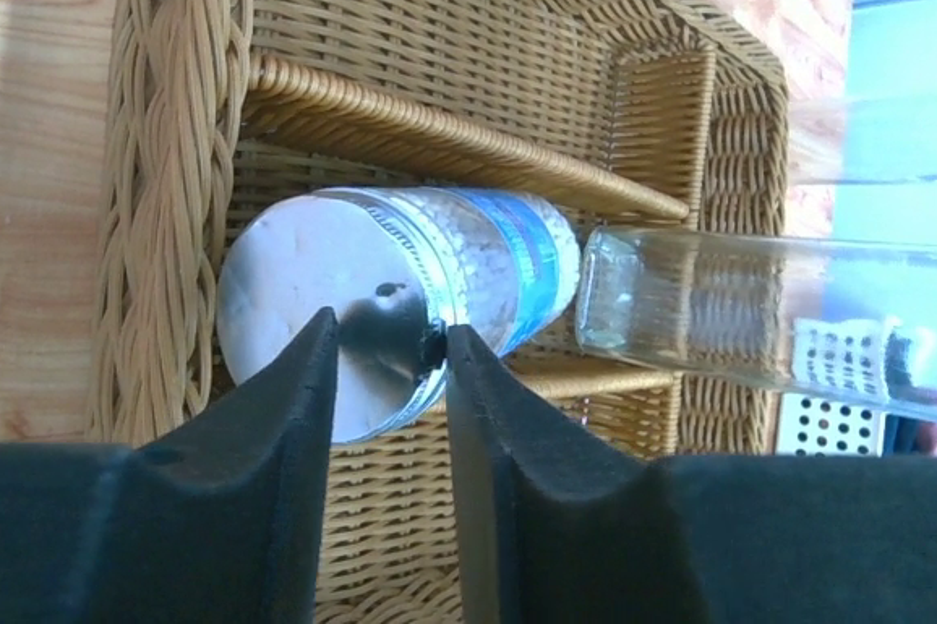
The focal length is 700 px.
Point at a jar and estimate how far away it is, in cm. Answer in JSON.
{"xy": [926, 333], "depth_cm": 22.0}
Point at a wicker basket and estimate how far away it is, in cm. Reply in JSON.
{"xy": [406, 23], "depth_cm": 27.6}
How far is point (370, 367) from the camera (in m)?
0.14
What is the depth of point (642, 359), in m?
0.29
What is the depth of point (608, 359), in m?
0.33
